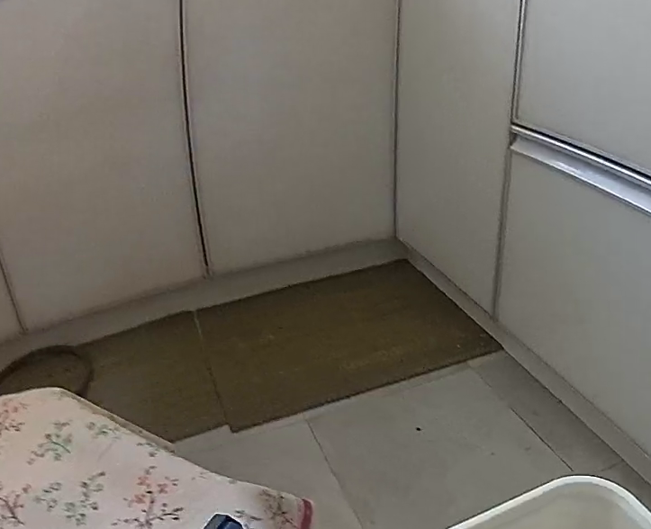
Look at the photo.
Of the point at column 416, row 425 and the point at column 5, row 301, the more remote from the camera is the point at column 5, row 301.
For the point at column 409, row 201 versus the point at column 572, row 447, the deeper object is the point at column 409, row 201.
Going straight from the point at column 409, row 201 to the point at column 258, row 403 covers 49.8 centimeters.
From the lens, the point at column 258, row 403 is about 87.0 centimeters away.
